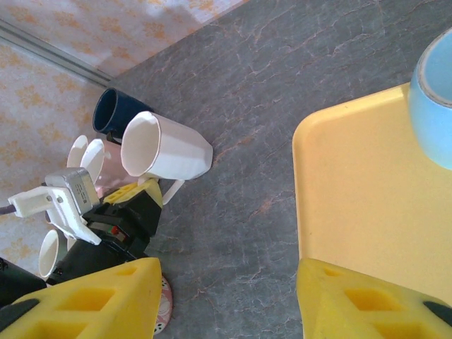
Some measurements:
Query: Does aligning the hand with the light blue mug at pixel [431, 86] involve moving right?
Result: yes
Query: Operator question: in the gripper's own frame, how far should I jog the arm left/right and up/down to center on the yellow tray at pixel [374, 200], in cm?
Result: 13.8 to the right, 7.0 down
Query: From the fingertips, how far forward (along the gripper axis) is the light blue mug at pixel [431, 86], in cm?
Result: 9.8
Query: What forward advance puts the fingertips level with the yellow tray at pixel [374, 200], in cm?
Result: 15.2
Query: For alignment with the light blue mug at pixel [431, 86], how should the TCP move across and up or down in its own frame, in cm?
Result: 11.9 to the right, 4.5 up
